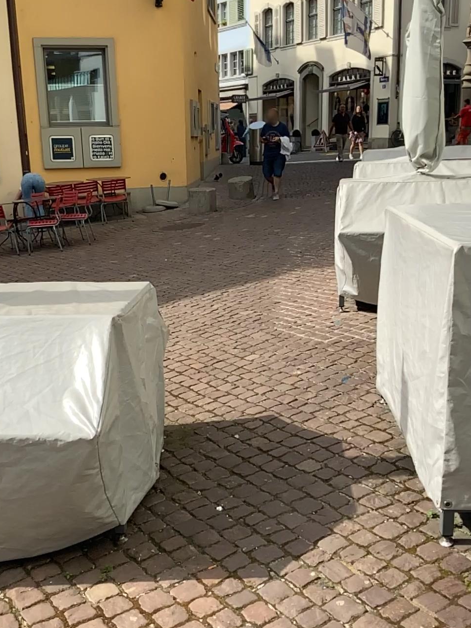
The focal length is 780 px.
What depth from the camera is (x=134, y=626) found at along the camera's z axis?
2341 millimetres

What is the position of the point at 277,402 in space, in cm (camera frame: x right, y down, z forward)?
(22, 46, 403)

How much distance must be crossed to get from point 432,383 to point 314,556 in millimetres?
709

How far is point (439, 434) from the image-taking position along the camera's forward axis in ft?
8.52

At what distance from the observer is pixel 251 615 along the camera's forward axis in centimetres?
234

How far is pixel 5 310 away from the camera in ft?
9.37

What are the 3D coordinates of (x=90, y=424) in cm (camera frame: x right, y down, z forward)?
(-48, 36, 255)

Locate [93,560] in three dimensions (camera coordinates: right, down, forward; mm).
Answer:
(-506, 879, 2748)

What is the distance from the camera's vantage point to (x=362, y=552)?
2.62m

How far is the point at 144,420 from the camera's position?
3095mm

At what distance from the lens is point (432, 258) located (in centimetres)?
259

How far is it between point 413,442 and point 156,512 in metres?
1.04

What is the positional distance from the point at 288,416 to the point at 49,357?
149 cm

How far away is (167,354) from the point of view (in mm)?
4908

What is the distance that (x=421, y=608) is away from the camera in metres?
2.29
